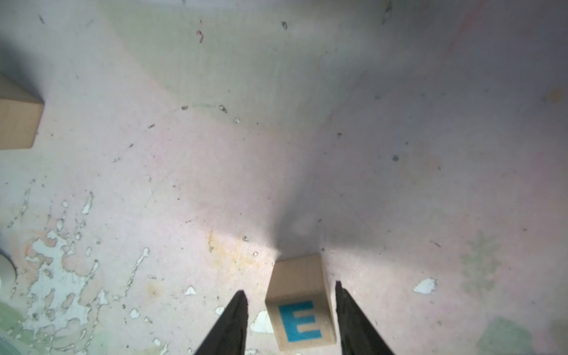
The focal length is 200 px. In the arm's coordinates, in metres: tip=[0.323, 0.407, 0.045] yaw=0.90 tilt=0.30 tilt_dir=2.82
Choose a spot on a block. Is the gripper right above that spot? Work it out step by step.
Block: at (298, 301)
Going straight down, the gripper lands at: (295, 296)
Offset right in the picture ≈ 0.002 m
Offset up in the picture ≈ 0.001 m
Picture right, in the arm's axes = (cos(yaw), sin(yaw)) = (cos(0.90), sin(0.90)) = (0.622, 0.783)
Picture up, in the arm's axes = (-sin(yaw), cos(yaw)) = (-0.783, 0.622)
Move = offset right × picture right + offset up × picture up = 0.002 × (0.622, 0.783) + 0.001 × (-0.783, 0.622) = (0.000, 0.002) m
Goal = tip + move = (0.323, 0.407) + (0.000, 0.002) = (0.323, 0.409) m
Length of the move = √(0.000² + 0.002²) = 0.002 m
Lined up (within 0.02 m)? 0.002 < 0.02, so yes
